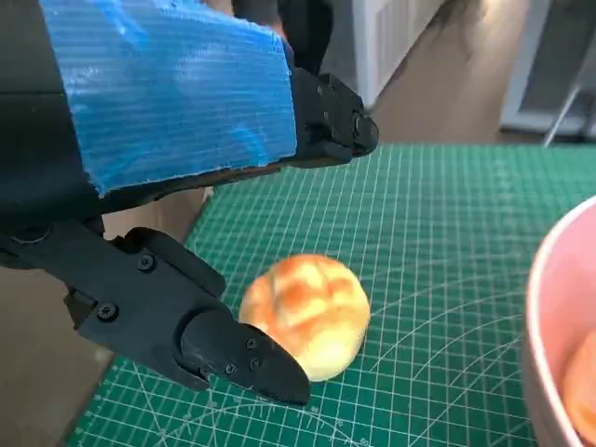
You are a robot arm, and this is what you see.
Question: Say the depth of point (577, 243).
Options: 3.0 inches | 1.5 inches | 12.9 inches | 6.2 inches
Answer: 6.2 inches

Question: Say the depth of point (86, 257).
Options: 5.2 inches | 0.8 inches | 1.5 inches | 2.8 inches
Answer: 2.8 inches

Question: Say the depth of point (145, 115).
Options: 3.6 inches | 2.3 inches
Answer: 2.3 inches

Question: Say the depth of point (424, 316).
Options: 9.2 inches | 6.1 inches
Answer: 9.2 inches

